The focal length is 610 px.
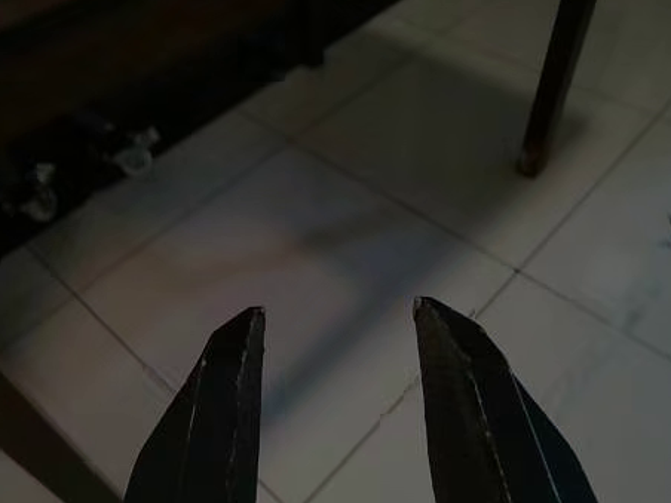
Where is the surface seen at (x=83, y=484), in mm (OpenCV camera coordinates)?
(-247, 230, 573)

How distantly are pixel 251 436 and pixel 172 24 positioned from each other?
345 millimetres

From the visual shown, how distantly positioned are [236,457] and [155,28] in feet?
1.130

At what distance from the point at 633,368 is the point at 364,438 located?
40.4 centimetres

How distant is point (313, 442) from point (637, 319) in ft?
1.738

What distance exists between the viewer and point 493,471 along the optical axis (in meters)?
0.074

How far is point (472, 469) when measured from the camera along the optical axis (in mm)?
78

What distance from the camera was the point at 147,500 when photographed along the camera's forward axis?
70 mm

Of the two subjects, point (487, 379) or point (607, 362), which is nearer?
point (487, 379)

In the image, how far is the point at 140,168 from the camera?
1.209m

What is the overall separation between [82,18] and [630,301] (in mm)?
909

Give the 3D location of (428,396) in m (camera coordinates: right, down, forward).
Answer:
(0.015, 0.024, 0.099)

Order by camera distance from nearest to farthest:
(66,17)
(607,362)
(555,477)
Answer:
(555,477)
(66,17)
(607,362)

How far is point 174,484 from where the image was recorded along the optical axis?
6.9 cm

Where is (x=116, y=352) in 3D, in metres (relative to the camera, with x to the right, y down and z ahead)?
(-0.345, 0.159, 0.925)

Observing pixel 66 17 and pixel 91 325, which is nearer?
pixel 66 17

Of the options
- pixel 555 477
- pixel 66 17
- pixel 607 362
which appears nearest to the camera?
pixel 555 477

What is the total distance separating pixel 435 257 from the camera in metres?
1.029

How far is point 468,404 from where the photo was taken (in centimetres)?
8.3

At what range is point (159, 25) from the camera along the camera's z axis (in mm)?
362

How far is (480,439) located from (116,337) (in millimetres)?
949

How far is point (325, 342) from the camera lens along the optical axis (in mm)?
923
